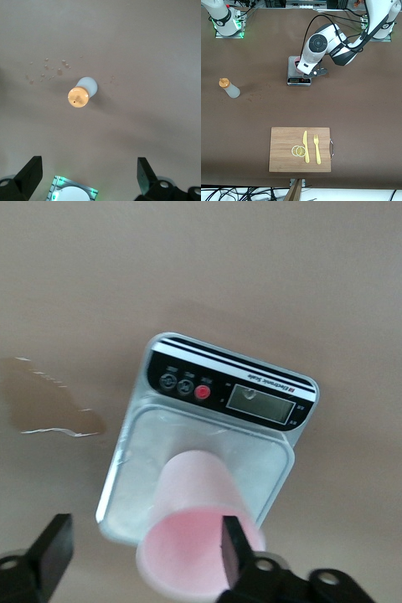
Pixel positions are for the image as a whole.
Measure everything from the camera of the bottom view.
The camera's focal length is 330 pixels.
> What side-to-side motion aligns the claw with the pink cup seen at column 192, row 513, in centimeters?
2.6 centimeters right.
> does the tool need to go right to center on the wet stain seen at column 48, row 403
No.
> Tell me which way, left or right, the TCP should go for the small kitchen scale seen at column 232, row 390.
Right.
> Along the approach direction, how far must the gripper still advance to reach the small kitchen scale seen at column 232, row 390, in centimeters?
9.5 centimeters.
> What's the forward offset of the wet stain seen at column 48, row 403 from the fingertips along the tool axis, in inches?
5.0 inches.
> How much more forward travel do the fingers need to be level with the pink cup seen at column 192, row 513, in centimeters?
4.0 centimeters.
